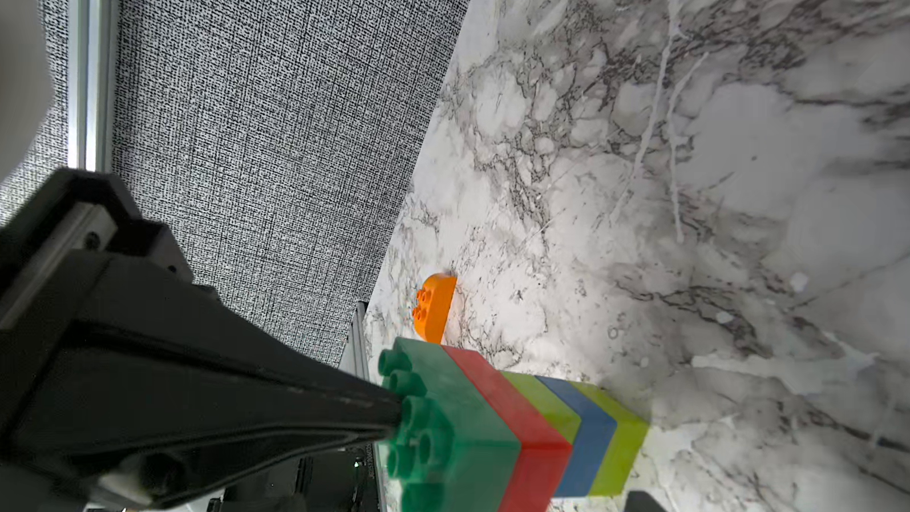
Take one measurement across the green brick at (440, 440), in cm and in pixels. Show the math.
True size ≈ 3.7 cm
Edge pixels: (390, 445), (513, 434)
Size in the image = √((513 - 390)² + (445 - 434)²) = 123 px
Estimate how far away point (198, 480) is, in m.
0.097
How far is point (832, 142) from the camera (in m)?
0.120
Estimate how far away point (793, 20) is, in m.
0.137
